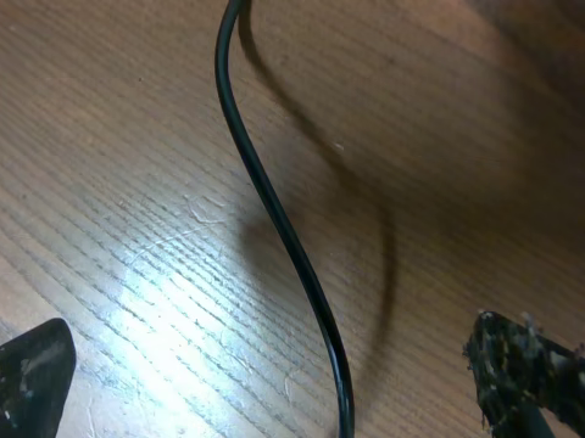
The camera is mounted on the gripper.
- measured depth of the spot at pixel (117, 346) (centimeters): 16
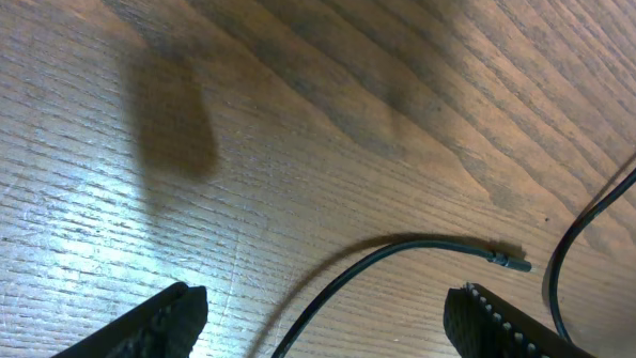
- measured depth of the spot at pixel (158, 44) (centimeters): 11
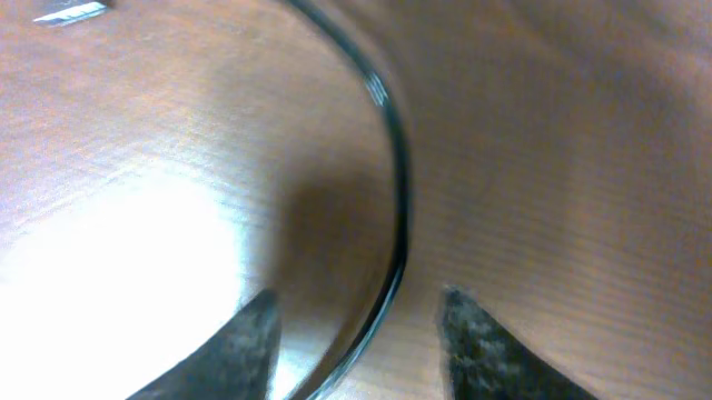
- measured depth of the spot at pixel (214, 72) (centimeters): 10
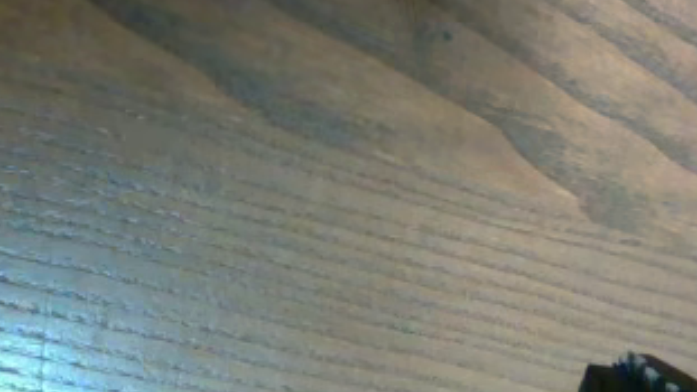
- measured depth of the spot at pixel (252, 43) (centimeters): 13
